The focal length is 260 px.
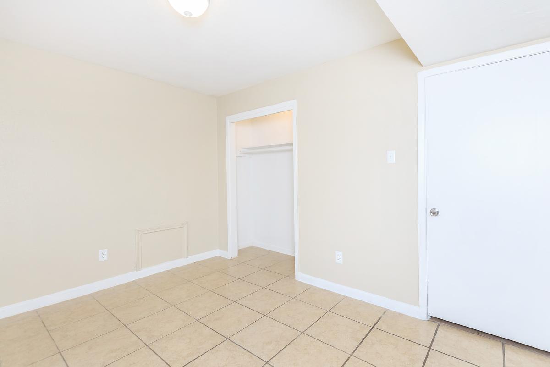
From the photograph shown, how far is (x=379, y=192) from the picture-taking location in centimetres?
242

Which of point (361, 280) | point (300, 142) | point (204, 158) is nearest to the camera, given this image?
point (361, 280)

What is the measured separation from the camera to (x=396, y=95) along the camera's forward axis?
2.30 m

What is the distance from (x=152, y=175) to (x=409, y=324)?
10.4 feet

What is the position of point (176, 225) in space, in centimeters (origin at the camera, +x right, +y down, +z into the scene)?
(-134, 57, 354)

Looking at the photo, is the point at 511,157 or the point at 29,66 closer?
the point at 511,157

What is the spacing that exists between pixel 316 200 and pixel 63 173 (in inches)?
104

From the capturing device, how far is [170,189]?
11.4 feet

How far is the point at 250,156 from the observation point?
444cm

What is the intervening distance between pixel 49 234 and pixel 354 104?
3.25 m

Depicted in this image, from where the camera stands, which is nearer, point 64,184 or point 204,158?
point 64,184

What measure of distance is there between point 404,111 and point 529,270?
4.79 feet

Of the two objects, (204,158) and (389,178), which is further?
(204,158)

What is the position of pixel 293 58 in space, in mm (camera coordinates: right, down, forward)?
(186, -1288, 2658)

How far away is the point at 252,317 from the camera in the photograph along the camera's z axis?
7.39 feet

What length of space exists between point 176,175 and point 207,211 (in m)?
0.73

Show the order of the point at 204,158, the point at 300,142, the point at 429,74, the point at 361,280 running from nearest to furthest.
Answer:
1. the point at 429,74
2. the point at 361,280
3. the point at 300,142
4. the point at 204,158

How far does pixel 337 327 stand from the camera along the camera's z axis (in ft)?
6.87

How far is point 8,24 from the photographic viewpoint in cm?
206

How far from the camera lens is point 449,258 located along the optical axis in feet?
6.82

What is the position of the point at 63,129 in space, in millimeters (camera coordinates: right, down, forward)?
(-2140, -551, 2623)

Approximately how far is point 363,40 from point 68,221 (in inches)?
132

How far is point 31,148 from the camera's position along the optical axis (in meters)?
2.44
